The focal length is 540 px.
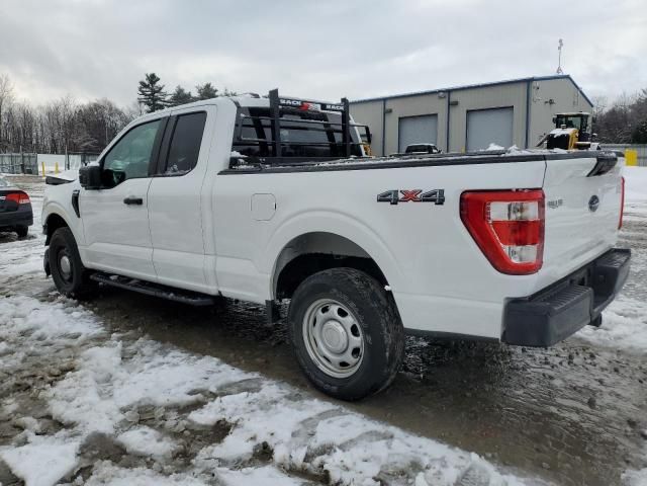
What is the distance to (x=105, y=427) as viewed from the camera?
3164 mm

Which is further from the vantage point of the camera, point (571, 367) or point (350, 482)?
point (571, 367)

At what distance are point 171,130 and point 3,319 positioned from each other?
261 cm

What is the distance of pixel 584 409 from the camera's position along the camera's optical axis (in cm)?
337

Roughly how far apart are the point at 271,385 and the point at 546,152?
7.56ft

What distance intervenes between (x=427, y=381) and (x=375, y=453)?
1.09 metres

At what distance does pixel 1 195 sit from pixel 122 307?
673 cm

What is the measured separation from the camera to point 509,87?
81.0 ft

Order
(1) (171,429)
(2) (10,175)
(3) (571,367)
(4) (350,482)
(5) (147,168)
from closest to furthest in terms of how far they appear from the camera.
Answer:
(4) (350,482) < (1) (171,429) < (3) (571,367) < (5) (147,168) < (2) (10,175)

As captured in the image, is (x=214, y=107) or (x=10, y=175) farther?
(x=10, y=175)

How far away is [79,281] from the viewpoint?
19.2ft

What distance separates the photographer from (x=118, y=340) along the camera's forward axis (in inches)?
183

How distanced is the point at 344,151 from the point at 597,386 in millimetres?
3038

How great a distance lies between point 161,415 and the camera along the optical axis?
3309 mm

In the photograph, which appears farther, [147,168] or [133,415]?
[147,168]

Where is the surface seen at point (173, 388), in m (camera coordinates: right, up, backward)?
(-1.03, -0.99, -3.68)

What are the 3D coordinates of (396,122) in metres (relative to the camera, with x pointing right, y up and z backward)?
(3.88, 6.40, -28.47)

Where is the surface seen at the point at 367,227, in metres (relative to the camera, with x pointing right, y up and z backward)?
(0.26, 0.09, -3.14)

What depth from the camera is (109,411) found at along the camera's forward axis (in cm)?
335

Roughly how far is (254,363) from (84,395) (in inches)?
47.4

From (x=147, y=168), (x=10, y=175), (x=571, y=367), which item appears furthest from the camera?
(x=10, y=175)

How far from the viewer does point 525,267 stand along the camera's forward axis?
2.66m

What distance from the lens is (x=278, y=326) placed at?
5160mm
